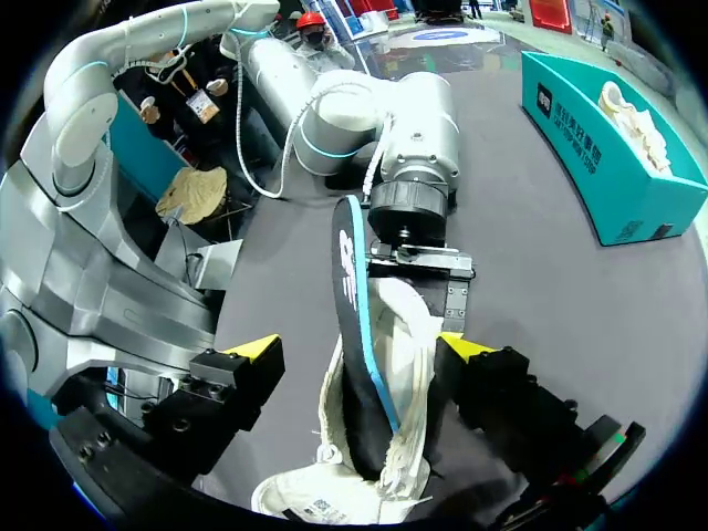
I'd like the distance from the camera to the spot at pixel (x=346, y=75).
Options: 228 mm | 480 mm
228 mm
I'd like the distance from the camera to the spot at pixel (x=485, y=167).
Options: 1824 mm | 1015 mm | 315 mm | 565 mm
315 mm
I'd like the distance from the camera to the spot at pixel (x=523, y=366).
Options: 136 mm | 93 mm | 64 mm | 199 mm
64 mm
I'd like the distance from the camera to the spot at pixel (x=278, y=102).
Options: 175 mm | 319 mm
319 mm
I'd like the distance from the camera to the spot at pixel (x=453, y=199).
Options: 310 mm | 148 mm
310 mm
